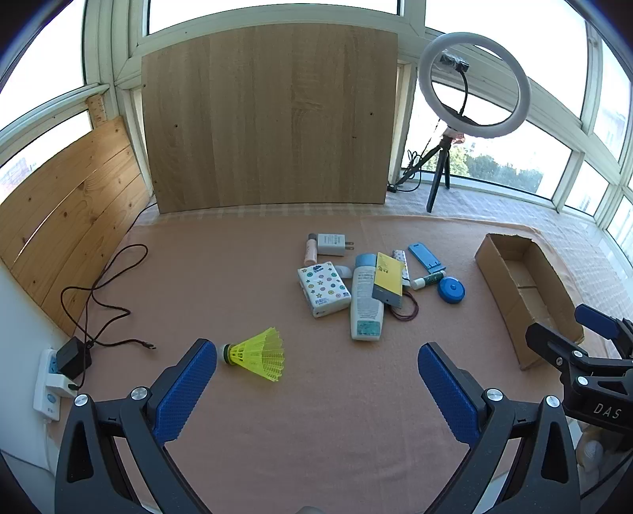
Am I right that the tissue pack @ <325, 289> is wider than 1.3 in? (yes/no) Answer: yes
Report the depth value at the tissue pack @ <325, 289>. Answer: Roughly 331 mm from the viewpoint.
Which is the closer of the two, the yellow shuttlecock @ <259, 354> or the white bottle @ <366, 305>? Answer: Going with the yellow shuttlecock.
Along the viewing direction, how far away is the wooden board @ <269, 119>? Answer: The camera is 410 mm from the wooden board @ <269, 119>.
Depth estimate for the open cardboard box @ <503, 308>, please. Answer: The open cardboard box @ <503, 308> sits about 326 mm away.
